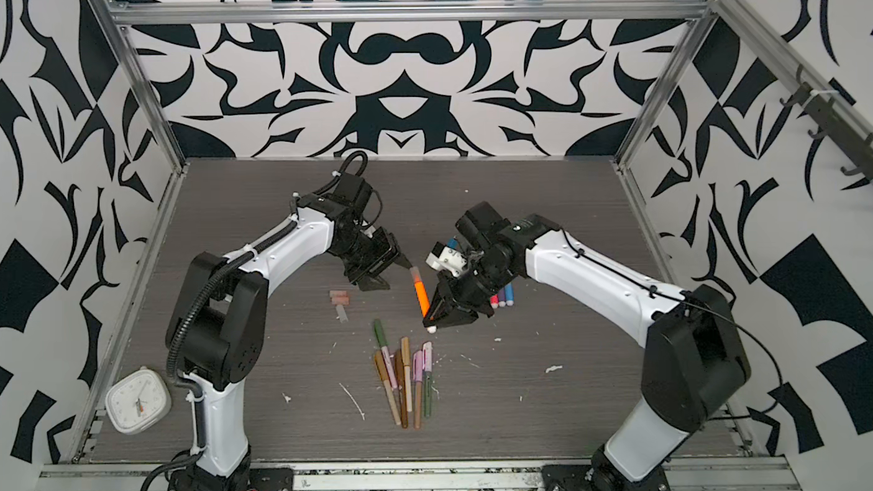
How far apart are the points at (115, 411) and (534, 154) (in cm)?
110.0
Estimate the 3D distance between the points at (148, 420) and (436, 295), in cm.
53.1
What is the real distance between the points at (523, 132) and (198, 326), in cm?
95.8
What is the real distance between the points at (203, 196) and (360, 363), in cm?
60.9
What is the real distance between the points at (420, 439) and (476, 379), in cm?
15.0
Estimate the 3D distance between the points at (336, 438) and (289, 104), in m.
0.747
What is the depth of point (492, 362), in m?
0.896
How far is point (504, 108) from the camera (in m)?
1.164
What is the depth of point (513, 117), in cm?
118.0
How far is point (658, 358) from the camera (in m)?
0.471
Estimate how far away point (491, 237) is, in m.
0.697
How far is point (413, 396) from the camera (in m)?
0.843
